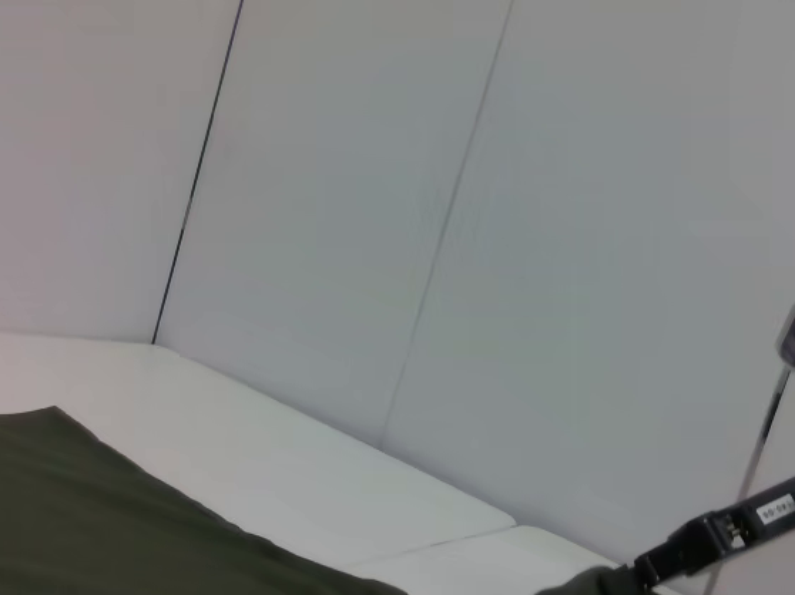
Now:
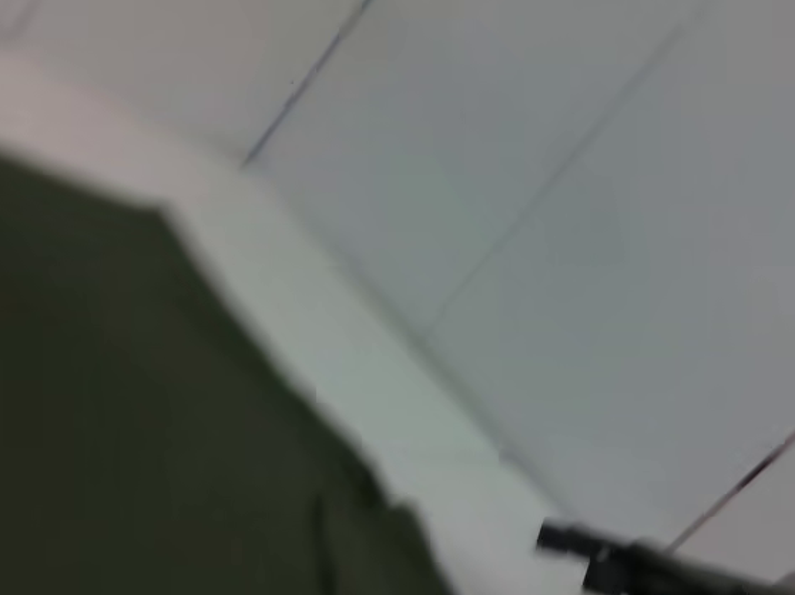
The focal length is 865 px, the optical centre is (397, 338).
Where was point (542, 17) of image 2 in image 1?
[376, 63]
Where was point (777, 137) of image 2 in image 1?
[645, 66]
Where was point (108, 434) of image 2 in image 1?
out of view
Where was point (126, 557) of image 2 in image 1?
out of view
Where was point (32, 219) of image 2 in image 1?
out of view
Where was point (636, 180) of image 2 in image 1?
[531, 168]
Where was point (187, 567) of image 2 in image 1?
out of view
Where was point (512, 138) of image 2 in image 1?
[398, 184]
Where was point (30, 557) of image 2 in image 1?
out of view
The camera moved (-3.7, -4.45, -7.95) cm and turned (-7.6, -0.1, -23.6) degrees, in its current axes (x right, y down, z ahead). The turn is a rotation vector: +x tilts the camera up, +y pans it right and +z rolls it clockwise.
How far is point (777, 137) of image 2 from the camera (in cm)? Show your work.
In image 1: (645, 66)
Lens distortion: small
With the camera's turn undone = (645, 66) rotated by (7.6, 0.1, 23.6) degrees = (773, 68)
Disparity in y = 68 - 137 = -69 px
Pixels from centre = 68 - 338 = -270 px
Depth = (focal length × move down - pixels from centre × move ahead) / disparity = (865 × (-4.45) - (-270) × (-7.95)) / (-69) = (-3849.25 - 2146.5) / (-69) = -5995.75 / (-69) = 86.9 cm
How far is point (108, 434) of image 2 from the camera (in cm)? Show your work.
In image 1: out of view, so can't triangulate
Depth by eye ≈ 48.2 cm
